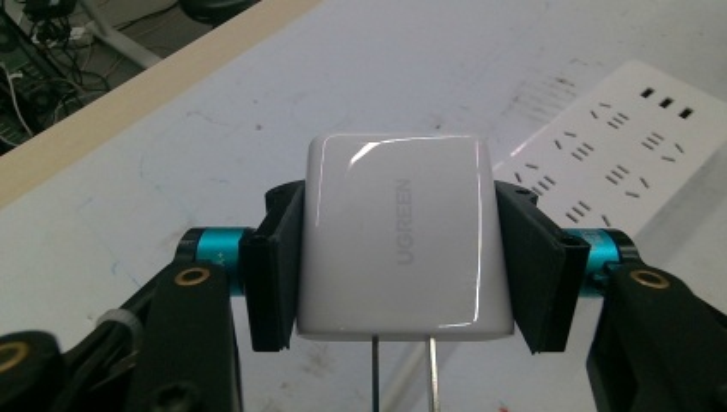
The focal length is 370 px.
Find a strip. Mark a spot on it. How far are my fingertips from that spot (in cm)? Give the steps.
Where the fingertips would meet: pixel (395, 230), depth ≈ 11.4 cm
Strip: pixel (618, 150), depth ≈ 24.7 cm
Forward = object depth − fingertip depth = 24.7 − 11.4 = 13.3 cm
Right of the fingertips ≈ 16.1 cm
Down from the fingertips ≈ -4.5 cm
Straight-line distance = √(forward² + right² + down²) = √(13.3² + 16.1² + (-4.5)²) = 21.4 cm
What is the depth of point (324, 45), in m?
0.37
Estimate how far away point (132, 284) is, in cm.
24.8
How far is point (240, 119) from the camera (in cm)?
32.4
